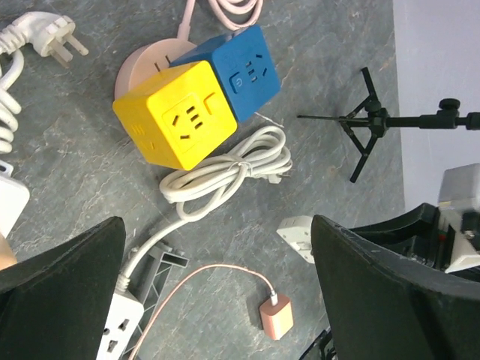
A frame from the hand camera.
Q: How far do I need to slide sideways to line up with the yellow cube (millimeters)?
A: Just about 28 mm left.
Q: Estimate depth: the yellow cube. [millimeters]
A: Somewhere near 217 mm.
